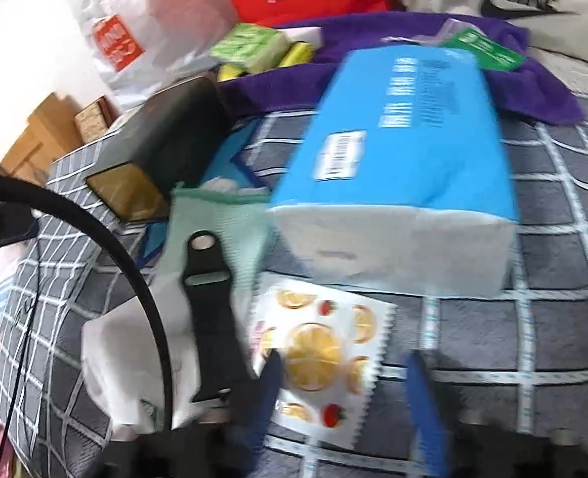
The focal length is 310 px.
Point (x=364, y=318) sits 12.8 cm from the camera.
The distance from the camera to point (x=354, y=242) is 11.3 cm.
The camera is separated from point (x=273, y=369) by 10.6 cm.
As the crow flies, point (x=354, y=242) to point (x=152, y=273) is 14.5 cm.
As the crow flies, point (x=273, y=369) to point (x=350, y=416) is 3.8 cm.
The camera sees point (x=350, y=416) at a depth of 10.9 cm.
